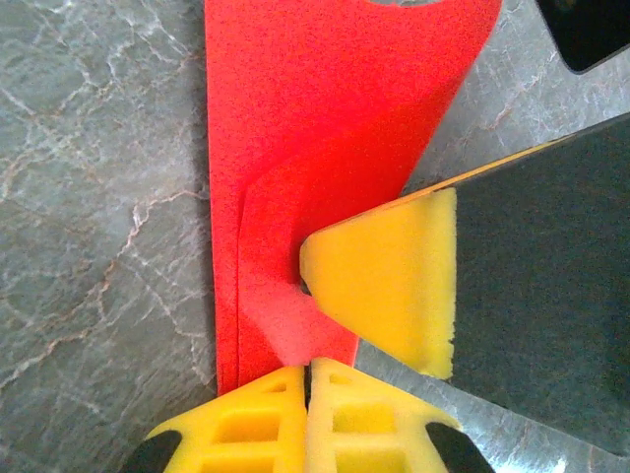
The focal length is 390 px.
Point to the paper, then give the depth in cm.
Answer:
(325, 128), 10.4 cm

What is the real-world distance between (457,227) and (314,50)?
6.5 cm

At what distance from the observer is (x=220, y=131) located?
3.45 inches

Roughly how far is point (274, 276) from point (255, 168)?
0.085ft

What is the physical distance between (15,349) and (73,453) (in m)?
0.02

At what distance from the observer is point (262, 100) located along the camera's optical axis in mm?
93

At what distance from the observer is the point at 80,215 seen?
0.238 ft

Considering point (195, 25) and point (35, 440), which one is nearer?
point (35, 440)

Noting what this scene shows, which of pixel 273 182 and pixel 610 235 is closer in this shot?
pixel 610 235

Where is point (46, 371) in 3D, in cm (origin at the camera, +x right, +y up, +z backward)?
(-4.6, -2.4, -6.8)

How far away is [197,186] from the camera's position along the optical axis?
0.281 ft

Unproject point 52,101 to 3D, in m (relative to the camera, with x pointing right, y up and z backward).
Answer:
(-0.048, 0.025, -0.072)

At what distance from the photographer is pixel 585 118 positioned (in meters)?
0.21

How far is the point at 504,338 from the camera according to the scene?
0.07m

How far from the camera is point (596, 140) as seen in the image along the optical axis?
0.06m

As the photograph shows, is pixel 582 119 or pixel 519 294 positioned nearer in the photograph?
pixel 519 294

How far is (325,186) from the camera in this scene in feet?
0.33
